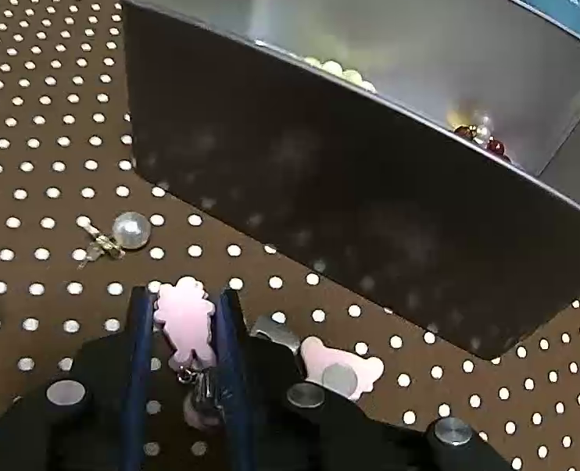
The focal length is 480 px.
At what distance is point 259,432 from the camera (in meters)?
0.077

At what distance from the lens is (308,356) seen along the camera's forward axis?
0.130 meters

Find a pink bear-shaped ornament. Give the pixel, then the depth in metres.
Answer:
(184, 319), 0.122 metres

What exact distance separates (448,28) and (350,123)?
93mm

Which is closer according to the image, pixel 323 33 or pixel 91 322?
pixel 91 322

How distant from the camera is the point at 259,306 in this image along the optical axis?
14.2 centimetres

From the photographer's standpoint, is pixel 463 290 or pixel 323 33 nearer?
pixel 463 290

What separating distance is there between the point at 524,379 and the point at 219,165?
4.84 inches

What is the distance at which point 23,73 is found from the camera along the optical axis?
0.175 meters

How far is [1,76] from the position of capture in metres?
0.172

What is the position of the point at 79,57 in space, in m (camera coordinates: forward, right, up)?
(0.186, -0.090, 0.078)

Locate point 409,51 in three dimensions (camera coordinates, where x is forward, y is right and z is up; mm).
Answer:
(179, 50, 71)

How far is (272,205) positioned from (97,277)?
0.184 ft

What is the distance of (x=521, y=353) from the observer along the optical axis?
150mm

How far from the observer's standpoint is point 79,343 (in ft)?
0.404

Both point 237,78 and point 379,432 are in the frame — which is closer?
point 379,432

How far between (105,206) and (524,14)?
162mm

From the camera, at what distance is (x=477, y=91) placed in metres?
0.179
